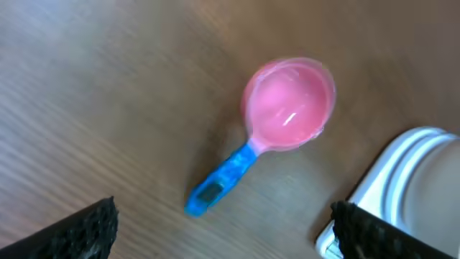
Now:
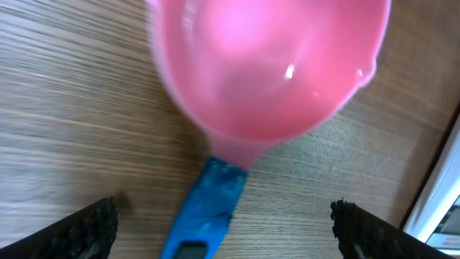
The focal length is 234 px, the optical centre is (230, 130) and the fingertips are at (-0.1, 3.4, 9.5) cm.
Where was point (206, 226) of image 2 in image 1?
[226, 179]
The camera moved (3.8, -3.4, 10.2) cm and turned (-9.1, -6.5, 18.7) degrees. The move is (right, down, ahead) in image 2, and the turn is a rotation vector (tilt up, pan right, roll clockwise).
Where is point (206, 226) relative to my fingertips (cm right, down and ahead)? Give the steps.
Match in image 1: (226, 179)
Lens distortion: small
With the camera's turn undone = (226, 179) rotated by (9.1, 6.5, -18.7) degrees = (262, 136)
Parallax in y = 136 - 226 = -90 px
Pixels from centre = 136 - 130 = 6 px
Depth = (focal length * move down - pixels from centre * move ahead) / parallax = (234 * (-3.4) - 6 * 10.2) / (-90) = (-795.6 - 61.2) / (-90) = -856.8 / (-90) = 9.5 cm
Right of the camera = (x - centre x) * depth / focal length = (206 - 230) * 9.5 / 234 = -1.0 cm
Down from the camera = (y - centre y) * depth / focal length = (226 - 130) * 9.5 / 234 = 3.9 cm
From the fingertips = (right, down, depth) - fingertips = (-1.0, 3.9, 9.5) - (-0.1, 3.4, 9.5) = (-0.9, 0.5, 0.0) cm
Between the fingers? yes
